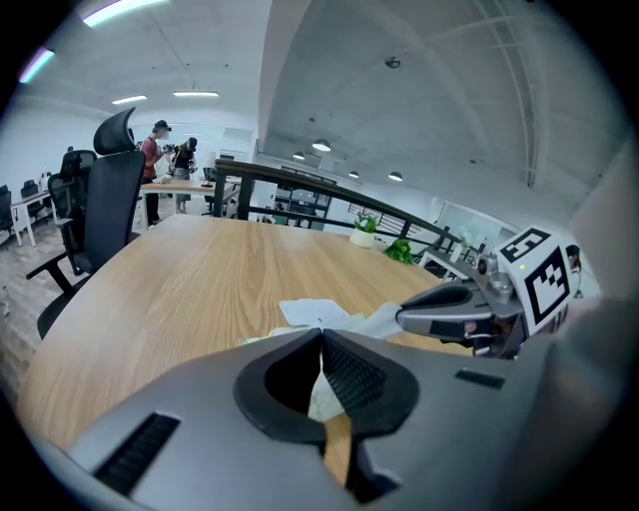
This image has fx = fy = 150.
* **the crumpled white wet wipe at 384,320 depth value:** 6.8 in
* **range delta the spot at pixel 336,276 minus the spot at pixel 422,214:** -192.5 in
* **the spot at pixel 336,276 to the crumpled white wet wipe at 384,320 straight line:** 9.6 in
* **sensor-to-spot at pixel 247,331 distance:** 7.7 in
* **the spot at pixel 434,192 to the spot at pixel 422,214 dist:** 40.4 in
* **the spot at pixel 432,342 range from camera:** 10.1 in
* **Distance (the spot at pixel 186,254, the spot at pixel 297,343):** 15.6 in
